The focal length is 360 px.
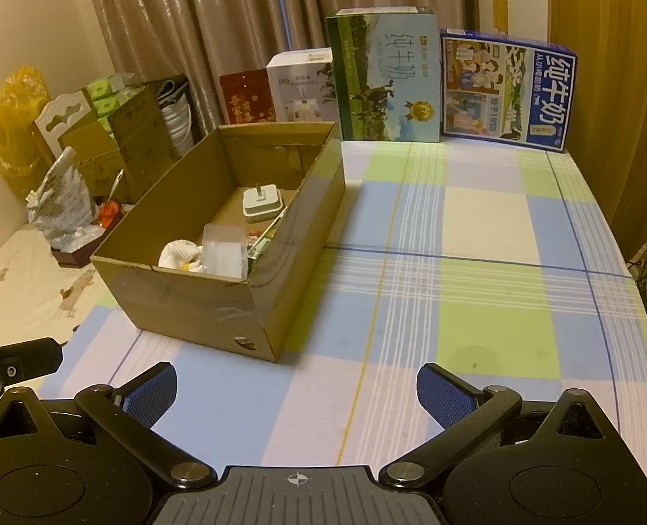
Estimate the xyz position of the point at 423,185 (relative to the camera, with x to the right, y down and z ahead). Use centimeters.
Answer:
(17.4, -13.4, 61.2)

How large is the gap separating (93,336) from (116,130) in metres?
0.962

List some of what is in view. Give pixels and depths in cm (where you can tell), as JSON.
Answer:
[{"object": "checked tablecloth", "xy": [445, 282], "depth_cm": 45.5}, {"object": "white charger plug", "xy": [263, 200], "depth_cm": 57.5}, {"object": "clear plastic bag", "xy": [225, 252]}, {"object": "open cardboard box", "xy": [204, 299], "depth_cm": 34.0}]

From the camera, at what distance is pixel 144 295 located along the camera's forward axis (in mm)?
373

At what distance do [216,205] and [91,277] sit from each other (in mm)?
657

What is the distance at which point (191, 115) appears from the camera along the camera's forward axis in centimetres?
167.7

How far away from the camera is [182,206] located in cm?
52.6

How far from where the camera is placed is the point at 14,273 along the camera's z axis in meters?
1.064

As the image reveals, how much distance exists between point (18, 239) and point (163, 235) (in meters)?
1.378

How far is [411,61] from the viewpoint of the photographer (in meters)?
0.601

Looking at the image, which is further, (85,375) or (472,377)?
(85,375)

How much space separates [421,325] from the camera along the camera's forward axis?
16.20 inches

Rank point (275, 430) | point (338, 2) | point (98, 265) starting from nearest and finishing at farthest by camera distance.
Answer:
point (275, 430)
point (98, 265)
point (338, 2)

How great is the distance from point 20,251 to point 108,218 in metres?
0.576

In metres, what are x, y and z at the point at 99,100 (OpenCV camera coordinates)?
(-0.948, -0.720, 1.261)

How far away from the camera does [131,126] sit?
1.184m

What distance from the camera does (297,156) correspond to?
58.6 cm

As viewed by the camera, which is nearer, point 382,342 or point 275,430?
point 275,430
